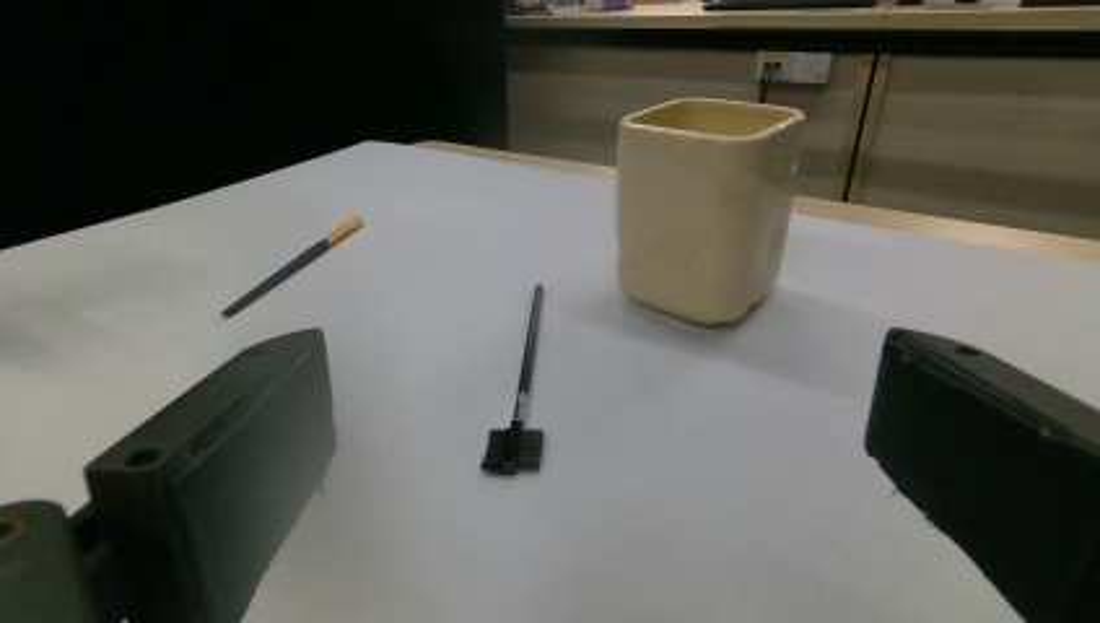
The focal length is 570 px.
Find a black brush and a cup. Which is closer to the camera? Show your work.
Black brush: at (514, 452), depth ≈ 24.5 cm
Cup: at (709, 149), depth ≈ 27.1 cm
Comparison: 24.5 < 27.1
Closer: black brush
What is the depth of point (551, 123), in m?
1.78
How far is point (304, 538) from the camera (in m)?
0.22
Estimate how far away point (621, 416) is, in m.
0.27
